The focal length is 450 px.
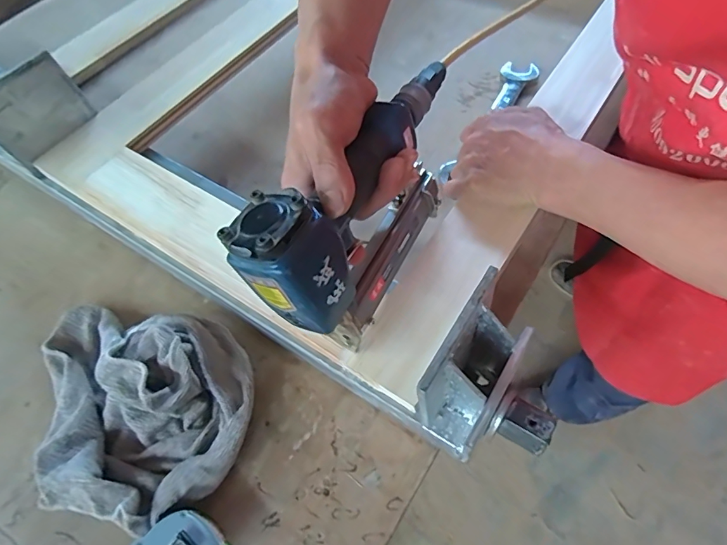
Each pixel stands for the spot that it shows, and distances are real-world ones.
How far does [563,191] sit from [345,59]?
0.651 ft

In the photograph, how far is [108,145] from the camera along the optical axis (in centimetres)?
53.4

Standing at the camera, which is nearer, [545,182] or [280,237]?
[280,237]

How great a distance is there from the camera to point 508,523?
3.351 ft

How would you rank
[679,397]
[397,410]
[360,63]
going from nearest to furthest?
[360,63], [397,410], [679,397]

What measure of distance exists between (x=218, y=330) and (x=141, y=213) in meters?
0.14

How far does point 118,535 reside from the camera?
0.40 meters

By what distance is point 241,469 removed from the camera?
0.41m

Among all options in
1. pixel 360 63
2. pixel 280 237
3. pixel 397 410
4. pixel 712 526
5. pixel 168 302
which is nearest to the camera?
pixel 280 237

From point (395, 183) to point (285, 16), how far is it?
424 mm

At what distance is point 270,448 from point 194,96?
419 millimetres

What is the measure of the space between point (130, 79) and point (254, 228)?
2.077 feet

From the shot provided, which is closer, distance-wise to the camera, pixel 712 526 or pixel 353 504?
pixel 353 504

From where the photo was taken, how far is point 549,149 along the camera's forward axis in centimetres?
38.1

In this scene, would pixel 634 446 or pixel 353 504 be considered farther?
pixel 634 446

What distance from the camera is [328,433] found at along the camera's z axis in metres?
0.41

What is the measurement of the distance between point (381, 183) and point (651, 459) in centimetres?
106.5

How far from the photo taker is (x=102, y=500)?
1.276 feet

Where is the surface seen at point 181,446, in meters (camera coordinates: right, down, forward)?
(-0.156, 0.151, 0.413)

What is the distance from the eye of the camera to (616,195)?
1.051 feet

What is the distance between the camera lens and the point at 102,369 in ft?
1.38

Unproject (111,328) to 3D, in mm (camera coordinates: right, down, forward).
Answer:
(-239, 54, 464)

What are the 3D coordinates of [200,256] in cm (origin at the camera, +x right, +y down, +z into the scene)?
(-14.9, -1.5, 43.9)
